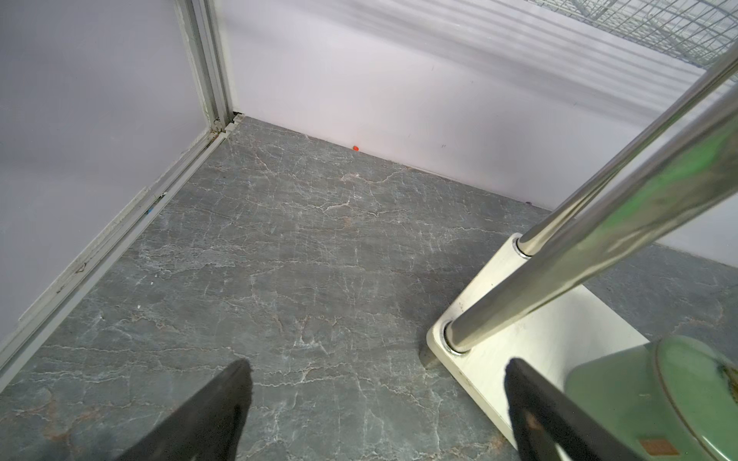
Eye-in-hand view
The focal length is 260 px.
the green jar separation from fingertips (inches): 7.9
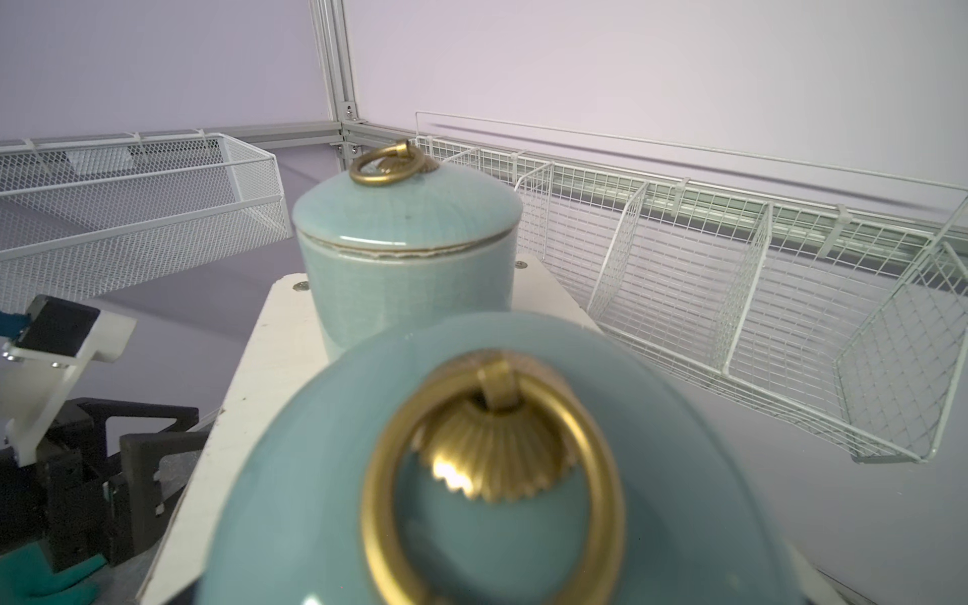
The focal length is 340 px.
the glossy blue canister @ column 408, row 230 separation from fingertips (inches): 2.8
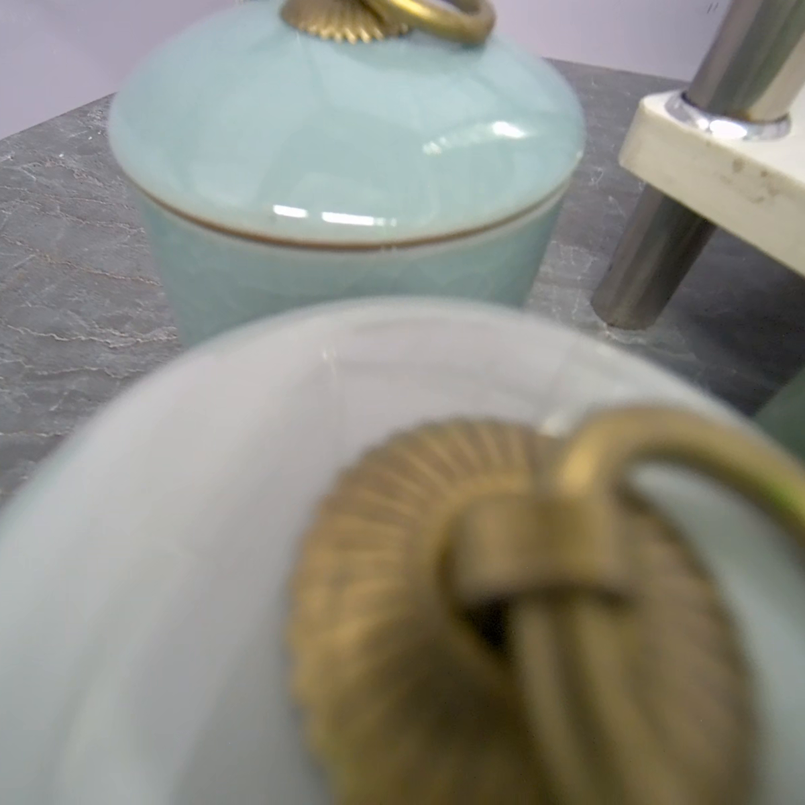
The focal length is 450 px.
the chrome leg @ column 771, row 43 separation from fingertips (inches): 6.6
